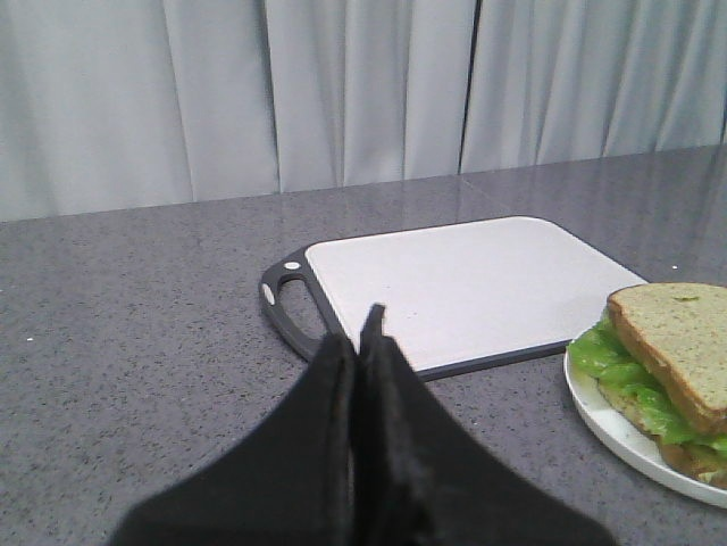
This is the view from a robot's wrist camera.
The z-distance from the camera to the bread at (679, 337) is 14.2 inches.
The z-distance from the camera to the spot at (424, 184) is 31.8 inches.
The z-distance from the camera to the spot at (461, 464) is 2.8 inches.
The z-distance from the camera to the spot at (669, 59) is 35.1 inches.
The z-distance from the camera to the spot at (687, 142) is 39.0 inches.
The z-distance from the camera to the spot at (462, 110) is 32.0 inches.
